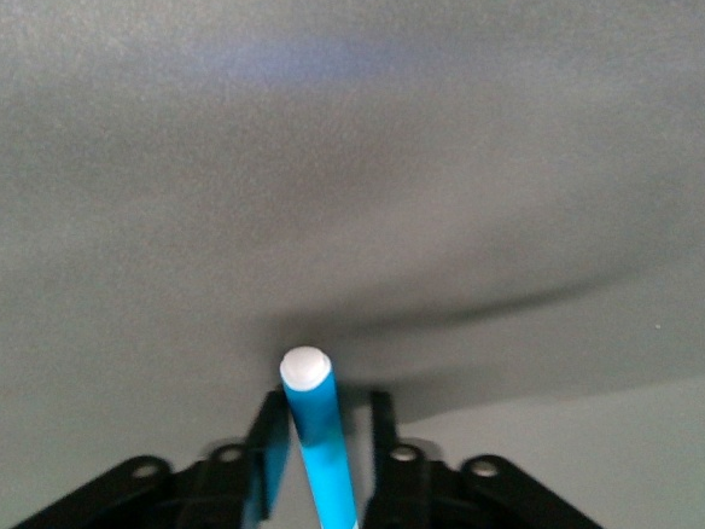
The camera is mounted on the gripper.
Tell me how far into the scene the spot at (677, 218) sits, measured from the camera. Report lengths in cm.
11.1 centimeters

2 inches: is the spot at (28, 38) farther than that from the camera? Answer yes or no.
yes

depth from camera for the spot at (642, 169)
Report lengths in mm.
104 millimeters

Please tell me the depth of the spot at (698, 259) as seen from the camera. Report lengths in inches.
4.7 inches

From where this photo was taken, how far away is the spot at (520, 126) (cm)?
9.9 centimeters

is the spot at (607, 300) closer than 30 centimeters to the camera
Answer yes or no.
yes

